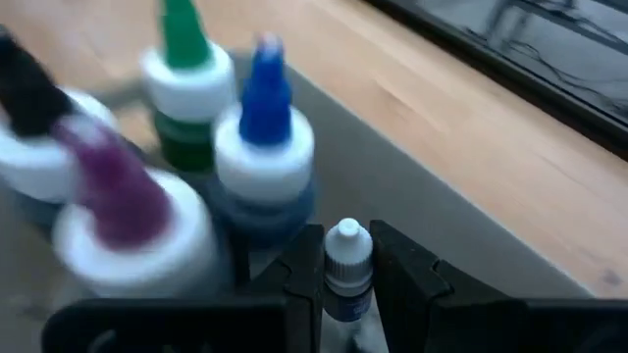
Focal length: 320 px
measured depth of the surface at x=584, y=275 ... 18 centimetres
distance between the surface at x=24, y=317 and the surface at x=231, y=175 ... 13 centimetres
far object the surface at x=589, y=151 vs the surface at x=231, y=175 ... The surface at x=589, y=151
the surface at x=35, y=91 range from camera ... 7 centimetres
